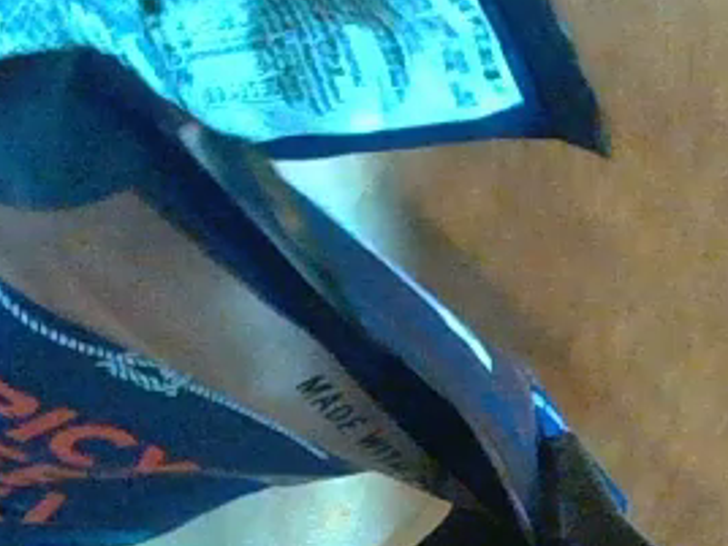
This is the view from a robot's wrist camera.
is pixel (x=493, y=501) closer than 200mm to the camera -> yes
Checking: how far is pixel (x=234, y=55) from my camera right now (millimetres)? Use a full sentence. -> Pixel (x=234, y=55) has a depth from the camera of 215mm.
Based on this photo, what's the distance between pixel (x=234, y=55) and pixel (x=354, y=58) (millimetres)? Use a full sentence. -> A string stretched from pixel (x=234, y=55) to pixel (x=354, y=58) would measure 23mm.
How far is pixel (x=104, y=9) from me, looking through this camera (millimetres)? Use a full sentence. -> From where the picture was taken, pixel (x=104, y=9) is about 211mm away.
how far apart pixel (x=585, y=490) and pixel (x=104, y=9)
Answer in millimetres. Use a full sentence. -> The straight-line distance between pixel (x=585, y=490) and pixel (x=104, y=9) is 139mm.
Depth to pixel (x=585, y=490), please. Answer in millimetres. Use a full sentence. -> The camera sees pixel (x=585, y=490) at a depth of 115mm.
